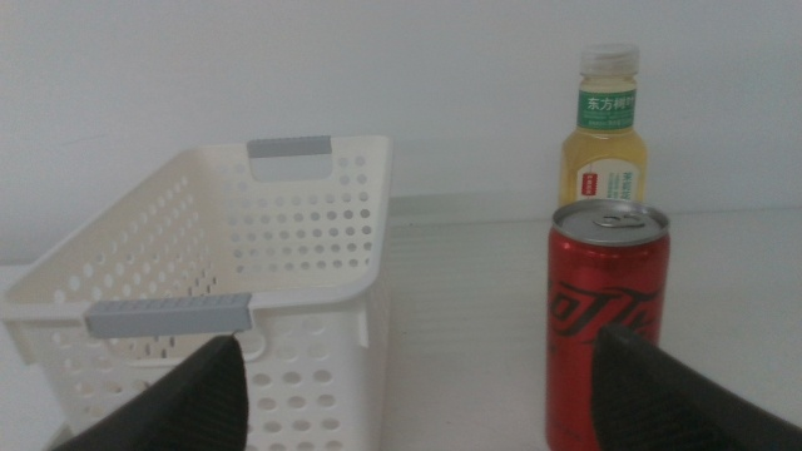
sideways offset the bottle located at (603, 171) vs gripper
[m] My estimate is 0.147 meters to the right.
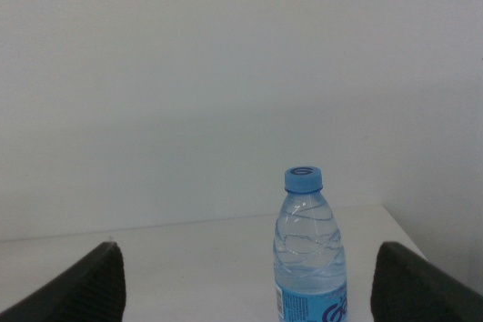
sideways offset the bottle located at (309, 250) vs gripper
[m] My estimate is 0.065 meters to the right.
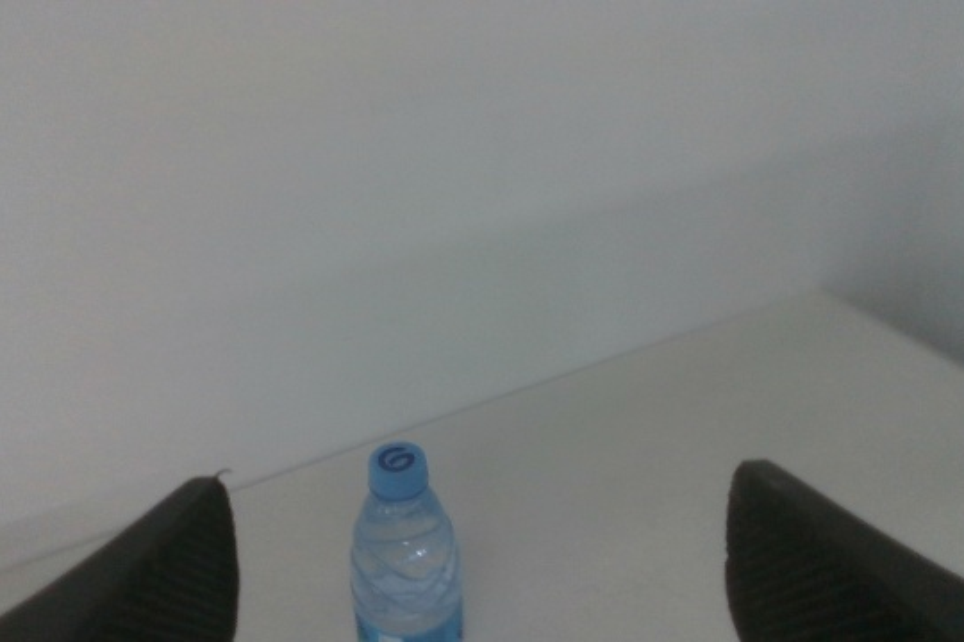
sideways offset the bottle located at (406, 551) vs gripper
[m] My estimate is 0.031 meters to the left.
